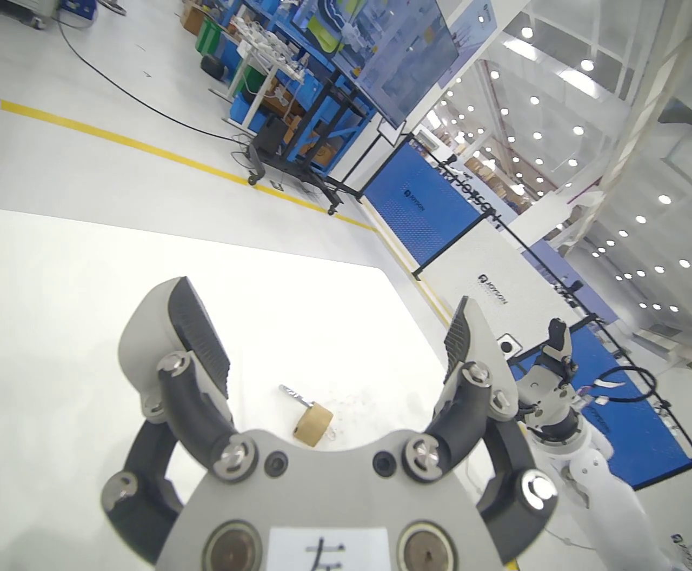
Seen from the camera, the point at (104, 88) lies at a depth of 1524 millimeters.
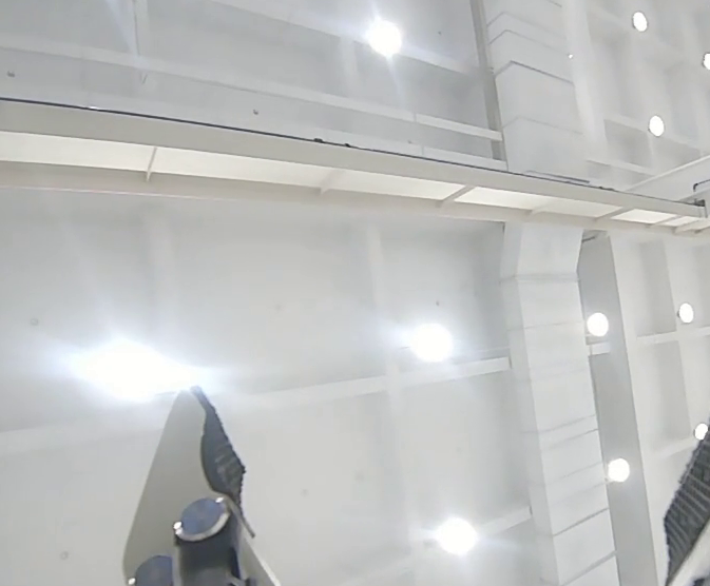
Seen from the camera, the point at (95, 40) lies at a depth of 4197 millimeters.
